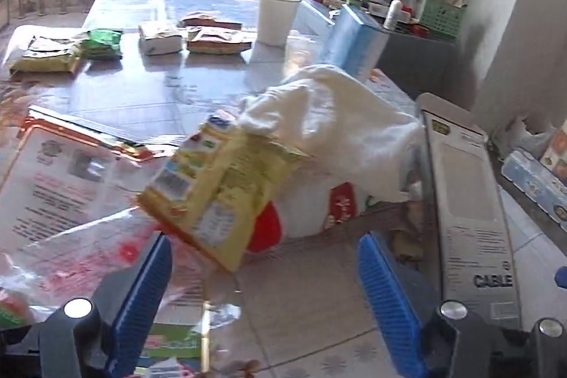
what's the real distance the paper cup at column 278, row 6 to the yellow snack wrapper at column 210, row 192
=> 39.9 centimeters
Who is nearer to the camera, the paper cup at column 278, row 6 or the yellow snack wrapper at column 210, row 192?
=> the yellow snack wrapper
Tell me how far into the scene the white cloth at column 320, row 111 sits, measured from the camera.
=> 25.3 centimeters
